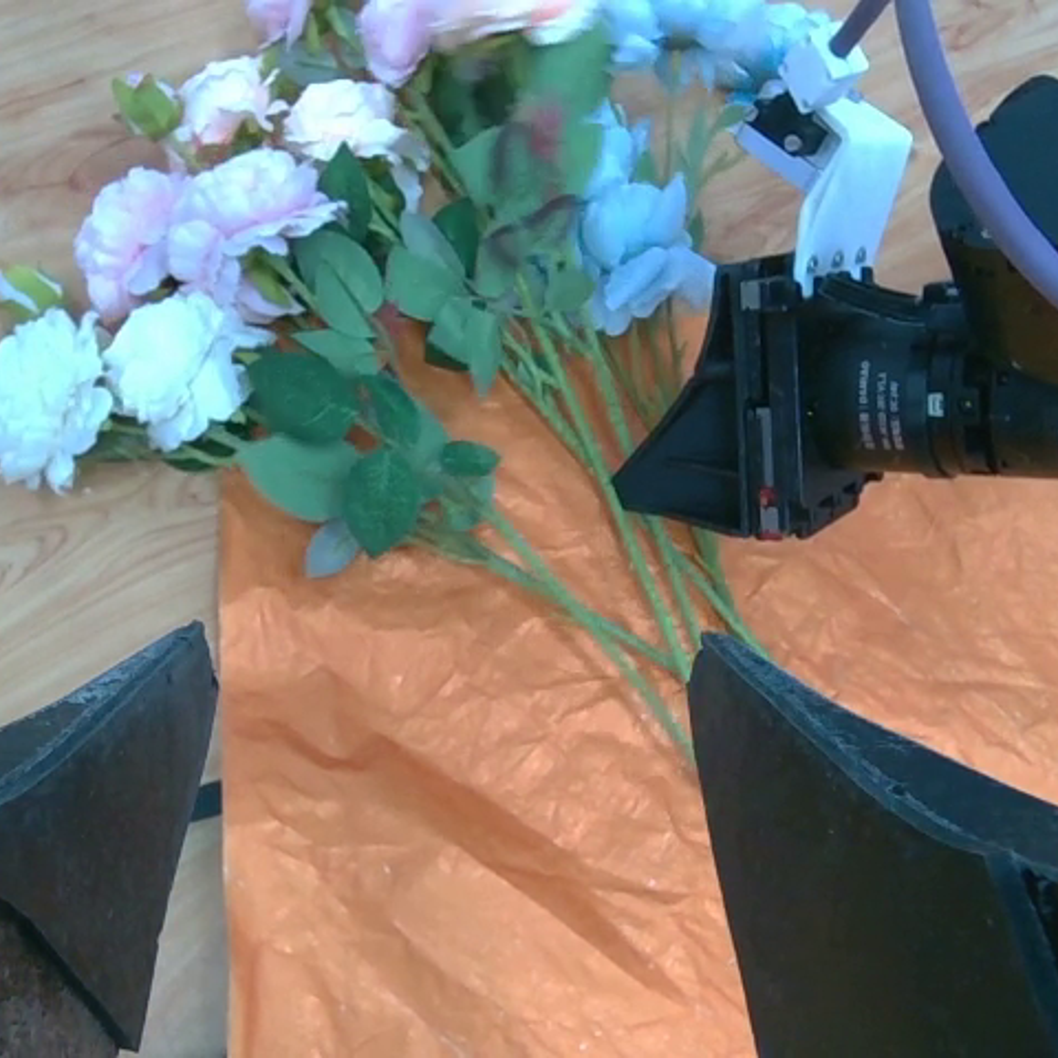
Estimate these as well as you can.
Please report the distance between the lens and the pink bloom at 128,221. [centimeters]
~40.3 centimeters.
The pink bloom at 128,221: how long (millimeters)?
~68 millimeters.
